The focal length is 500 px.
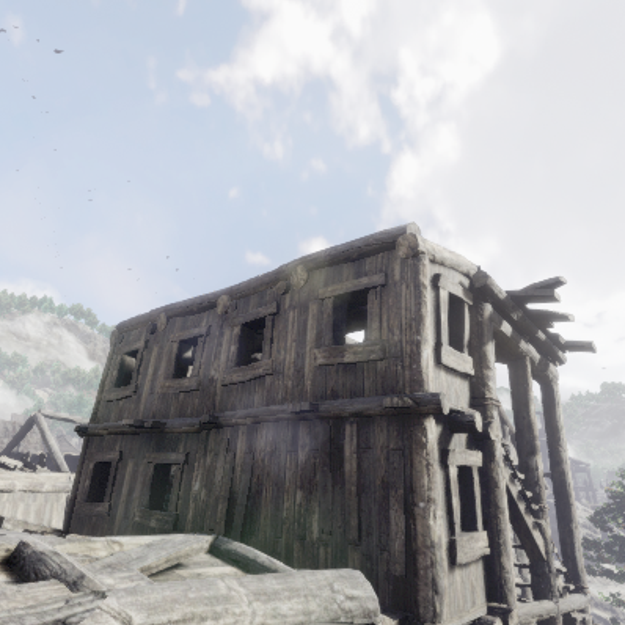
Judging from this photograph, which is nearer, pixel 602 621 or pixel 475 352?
pixel 475 352

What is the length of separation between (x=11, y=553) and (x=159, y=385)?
23.8 feet

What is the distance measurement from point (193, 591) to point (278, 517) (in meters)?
4.91

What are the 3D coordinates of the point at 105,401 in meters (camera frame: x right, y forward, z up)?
(-5.20, 12.35, -2.30)

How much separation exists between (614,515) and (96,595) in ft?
75.4

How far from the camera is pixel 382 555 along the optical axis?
21.5 ft

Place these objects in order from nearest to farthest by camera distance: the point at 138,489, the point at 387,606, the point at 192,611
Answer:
the point at 192,611
the point at 387,606
the point at 138,489

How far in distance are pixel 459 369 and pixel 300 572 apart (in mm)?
5041

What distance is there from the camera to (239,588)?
11.1ft

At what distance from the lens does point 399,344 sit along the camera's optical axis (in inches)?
297

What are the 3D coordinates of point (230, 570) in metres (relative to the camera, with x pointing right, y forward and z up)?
(-0.89, 5.20, -2.81)

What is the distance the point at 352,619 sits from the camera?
4069 millimetres

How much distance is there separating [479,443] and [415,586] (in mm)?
2971

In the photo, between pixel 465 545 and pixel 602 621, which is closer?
pixel 465 545

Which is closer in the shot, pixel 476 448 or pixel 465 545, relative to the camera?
pixel 465 545

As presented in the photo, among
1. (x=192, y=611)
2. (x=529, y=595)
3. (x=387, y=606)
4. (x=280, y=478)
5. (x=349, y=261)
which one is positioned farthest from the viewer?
(x=529, y=595)

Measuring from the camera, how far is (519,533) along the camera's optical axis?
29.9 ft

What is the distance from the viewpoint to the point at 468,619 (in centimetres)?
613

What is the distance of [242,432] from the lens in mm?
8929

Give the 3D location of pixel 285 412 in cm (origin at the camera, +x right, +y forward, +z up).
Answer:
(-47, 835, -173)

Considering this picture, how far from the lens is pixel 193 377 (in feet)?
34.2

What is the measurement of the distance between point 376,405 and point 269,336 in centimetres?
288

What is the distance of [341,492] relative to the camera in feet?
23.8
